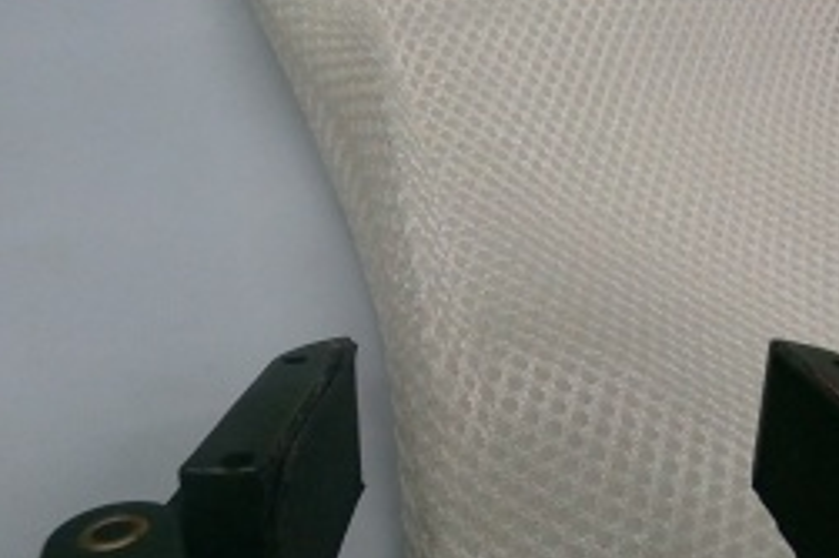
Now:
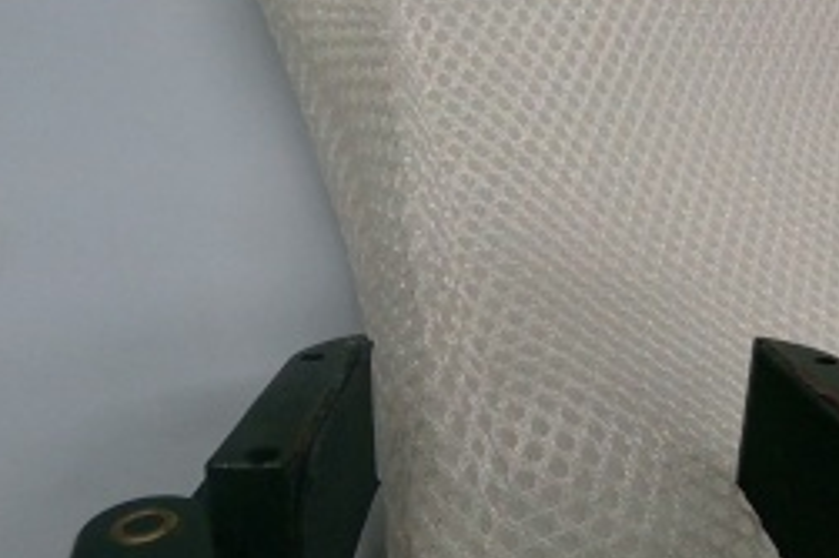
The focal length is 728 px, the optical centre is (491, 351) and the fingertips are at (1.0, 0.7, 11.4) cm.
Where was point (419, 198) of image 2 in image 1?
[411, 186]
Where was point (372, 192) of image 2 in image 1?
[372, 185]
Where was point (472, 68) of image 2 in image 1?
[452, 79]
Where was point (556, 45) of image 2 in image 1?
[524, 56]
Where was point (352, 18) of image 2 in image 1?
[348, 44]
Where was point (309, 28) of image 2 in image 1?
[312, 55]
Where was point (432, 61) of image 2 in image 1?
[418, 76]
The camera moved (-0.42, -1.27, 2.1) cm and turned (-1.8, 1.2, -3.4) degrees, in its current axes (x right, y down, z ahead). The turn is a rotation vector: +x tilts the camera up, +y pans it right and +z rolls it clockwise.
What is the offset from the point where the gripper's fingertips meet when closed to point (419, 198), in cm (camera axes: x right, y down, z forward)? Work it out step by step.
In image 1: (411, 186)
Lens distortion: small
With the camera's turn undone = (411, 186) rotated by (1.8, -1.2, 3.4) degrees = (406, 156)
Disparity in y = 156 - 198 = -42 px
Pixels from centre = 156 - 351 = -195 px
Depth = (focal length · move down - pixels from centre · move ahead) / disparity = (728 · (-1.27) - (-195) · 2.1) / (-42) = (-924.56 - (-409.5)) / (-42) = -515.06 / (-42) = 12.3 cm
Right of the camera = (x - centre x) · depth / focal length = (419 - 491) · 12.3 / 728 = -1.2 cm
Down from the camera = (y - centre y) · depth / focal length = (198 - 351) · 12.3 / 728 = -2.6 cm
Offset = (right, down, depth) - fingertips = (-1.2, -2.6, 12.3) - (1.0, 0.7, 11.4) = (-2.2, -3.3, 0.9) cm
Between the fingers? no
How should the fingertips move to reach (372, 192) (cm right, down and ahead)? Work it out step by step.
In image 1: (372, 185)
Lens distortion: small
With the camera's turn undone = (372, 185) rotated by (1.8, -1.2, 3.4) degrees = (366, 153)
Disparity in y = 153 - 192 = -39 px
Pixels from centre = 153 - 351 = -198 px
Depth = (focal length · move down - pixels from centre · move ahead) / disparity = (728 · (-1.27) - (-198) · 2.1) / (-39) = (-924.56 - (-415.8)) / (-39) = -508.76 / (-39) = 13.0 cm
Right of the camera = (x - centre x) · depth / focal length = (372 - 491) · 13.0 / 728 = -2.1 cm
Down from the camera = (y - centre y) · depth / focal length = (192 - 351) · 13.0 / 728 = -2.8 cm
Offset = (right, down, depth) - fingertips = (-2.1, -2.8, 13.0) - (1.0, 0.7, 11.4) = (-3.1, -3.5, 1.6) cm
Between the fingers? no
